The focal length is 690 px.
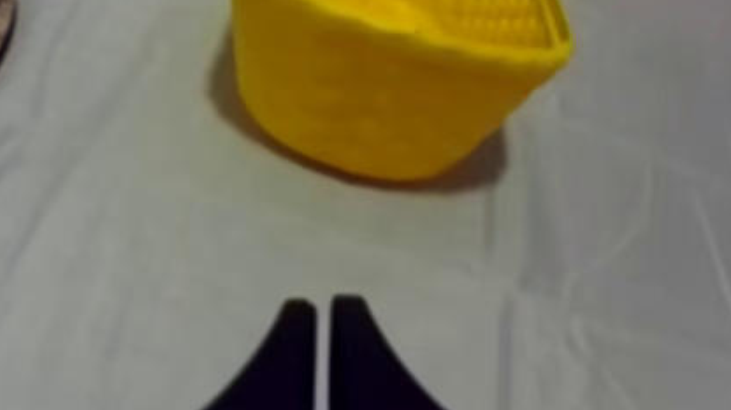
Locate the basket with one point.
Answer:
[394, 21]

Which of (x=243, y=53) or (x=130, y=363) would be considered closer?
(x=130, y=363)

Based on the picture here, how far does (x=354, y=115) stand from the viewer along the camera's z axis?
0.34 m

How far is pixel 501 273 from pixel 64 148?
0.794 ft

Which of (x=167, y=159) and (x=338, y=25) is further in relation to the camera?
(x=167, y=159)

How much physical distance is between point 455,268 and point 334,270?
2.66 inches

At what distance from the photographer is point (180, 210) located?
1.078ft

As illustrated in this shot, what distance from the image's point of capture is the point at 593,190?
0.44 m

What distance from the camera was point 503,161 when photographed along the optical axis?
0.43m

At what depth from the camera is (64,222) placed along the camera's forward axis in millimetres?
302

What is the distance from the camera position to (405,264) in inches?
13.78

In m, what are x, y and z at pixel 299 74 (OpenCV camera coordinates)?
(-0.031, -0.062, 0.321)

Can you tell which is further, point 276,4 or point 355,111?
point 355,111

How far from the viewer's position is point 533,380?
12.89 inches

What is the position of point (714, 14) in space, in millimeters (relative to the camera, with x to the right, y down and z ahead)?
(367, -198, 630)

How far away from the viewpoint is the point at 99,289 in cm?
28.7

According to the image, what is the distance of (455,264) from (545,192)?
3.84 inches

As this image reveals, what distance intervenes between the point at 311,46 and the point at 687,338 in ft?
0.92
